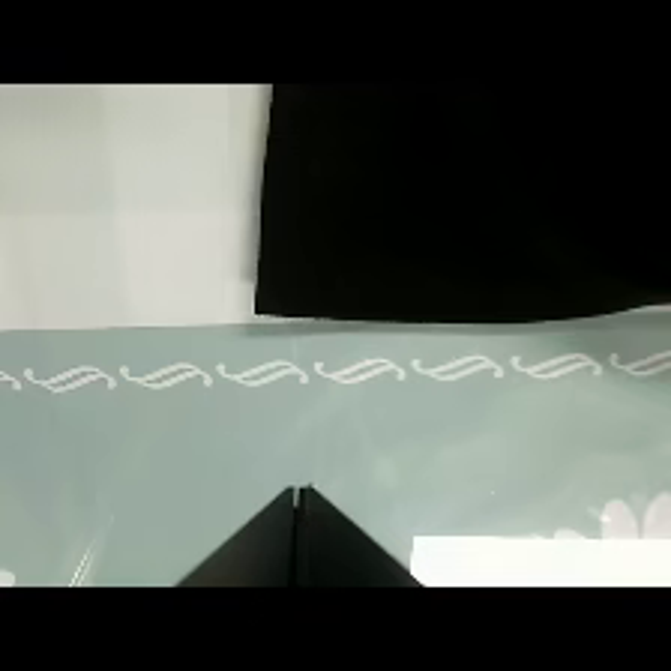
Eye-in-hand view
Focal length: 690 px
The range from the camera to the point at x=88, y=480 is 283 millimetres.
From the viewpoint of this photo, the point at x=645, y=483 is 279 millimetres away.
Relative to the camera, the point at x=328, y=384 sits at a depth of 266 millimetres.
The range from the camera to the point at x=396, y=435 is 273 millimetres.
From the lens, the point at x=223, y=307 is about 256 millimetres away.
